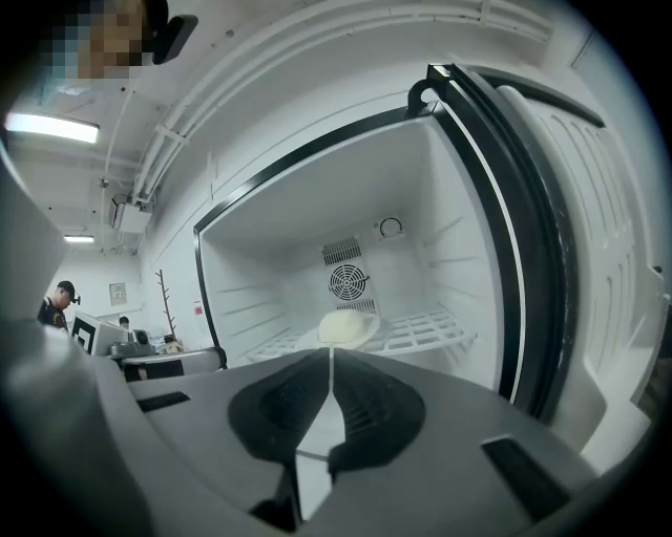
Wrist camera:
From where the picture was taken, the plate at (370, 330) is about 0.218 m away.
Between the surface at (209, 365) and the surface at (260, 302), the one that comes first in depth is the surface at (209, 365).
The depth offset of the surface at (225, 189) relative to the surface at (280, 176) is 0.960 m.
The distance from the camera to the surface at (201, 344) is 0.942 m.
The straight-line distance between the plate at (370, 330) and the surface at (209, 365) is 0.209 m.
Of the surface at (455, 238) and the fan grille at (345, 281), the camera is closer to the surface at (455, 238).
The segment joining the surface at (225, 189) and the fan grille at (345, 281) has a length of 1.418 m.
